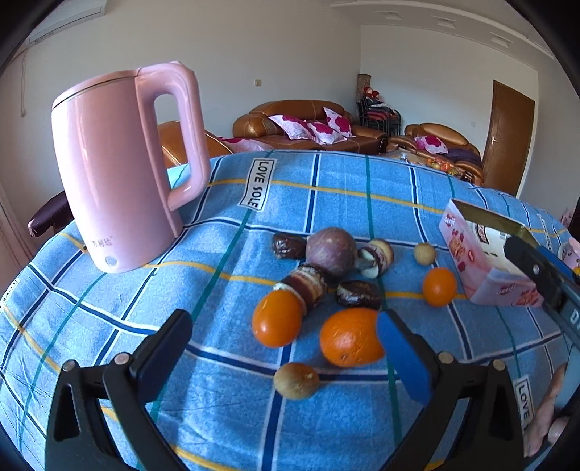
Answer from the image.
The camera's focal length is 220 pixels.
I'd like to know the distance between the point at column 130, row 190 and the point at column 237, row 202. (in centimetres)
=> 14.3 centimeters
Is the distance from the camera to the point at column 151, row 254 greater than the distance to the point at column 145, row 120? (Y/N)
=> Y
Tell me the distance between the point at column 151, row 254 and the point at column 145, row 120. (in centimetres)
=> 14.9 centimeters
